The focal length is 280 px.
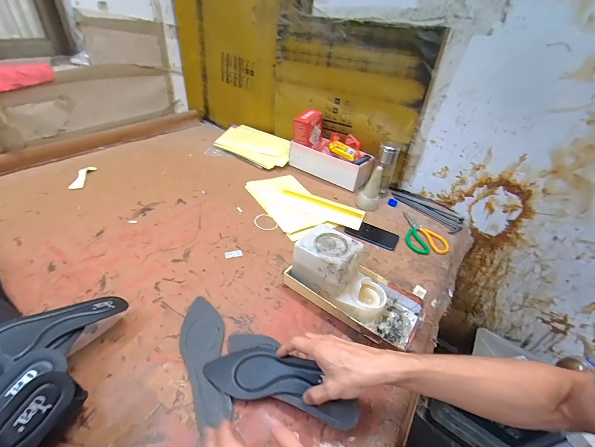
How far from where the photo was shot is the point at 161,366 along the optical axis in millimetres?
469

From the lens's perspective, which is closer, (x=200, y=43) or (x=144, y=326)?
(x=144, y=326)

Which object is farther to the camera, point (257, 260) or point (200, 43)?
point (200, 43)

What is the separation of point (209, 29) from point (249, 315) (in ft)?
3.696

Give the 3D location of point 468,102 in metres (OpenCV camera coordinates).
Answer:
(0.498, -0.352, 0.826)

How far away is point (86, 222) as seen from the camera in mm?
745

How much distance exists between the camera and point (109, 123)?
111.3cm

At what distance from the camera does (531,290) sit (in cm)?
94.5

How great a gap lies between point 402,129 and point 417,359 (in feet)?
2.505

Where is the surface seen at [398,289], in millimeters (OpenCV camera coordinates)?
(218, 141, 611)

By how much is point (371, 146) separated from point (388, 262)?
0.471m

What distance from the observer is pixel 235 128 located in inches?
50.18

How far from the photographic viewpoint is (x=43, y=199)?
0.810 meters

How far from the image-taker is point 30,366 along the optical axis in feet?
1.068

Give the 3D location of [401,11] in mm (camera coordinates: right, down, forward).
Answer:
(279, -568, 761)

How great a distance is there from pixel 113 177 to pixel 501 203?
4.080 ft

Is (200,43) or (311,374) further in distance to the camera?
(200,43)

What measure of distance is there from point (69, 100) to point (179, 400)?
106.2 centimetres

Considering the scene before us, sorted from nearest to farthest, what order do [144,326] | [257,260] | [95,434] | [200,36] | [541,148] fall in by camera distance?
[95,434]
[144,326]
[257,260]
[541,148]
[200,36]

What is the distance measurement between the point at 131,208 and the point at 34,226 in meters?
0.218

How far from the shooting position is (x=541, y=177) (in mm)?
800

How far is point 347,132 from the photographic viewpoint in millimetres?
1024

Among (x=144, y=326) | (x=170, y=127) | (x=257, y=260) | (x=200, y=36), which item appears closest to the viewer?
(x=144, y=326)
